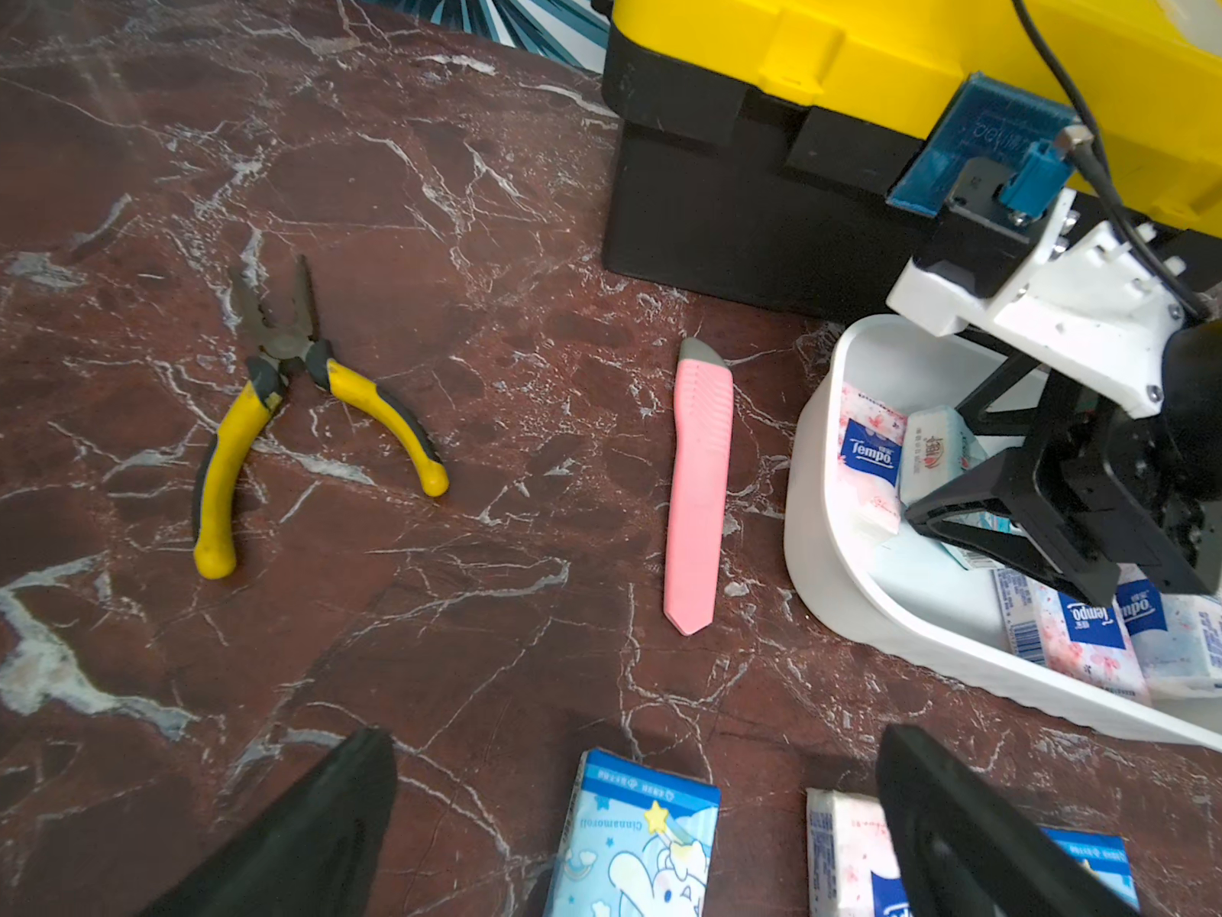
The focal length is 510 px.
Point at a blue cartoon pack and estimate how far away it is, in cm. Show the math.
Location: (640, 841)
Edges: (563, 831), (711, 861)
Apparent span = √((711 − 563)² + (861 − 831)²) = 151 px
Real span ≈ 5.4 cm
Depth = focal length × real span / apparent span = 510 × 5.4 / 151 = 18.2 cm
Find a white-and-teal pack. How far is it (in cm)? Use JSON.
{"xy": [934, 454], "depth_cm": 26.1}
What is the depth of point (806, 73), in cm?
21.6
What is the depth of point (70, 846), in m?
0.166
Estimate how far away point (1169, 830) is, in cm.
25.9
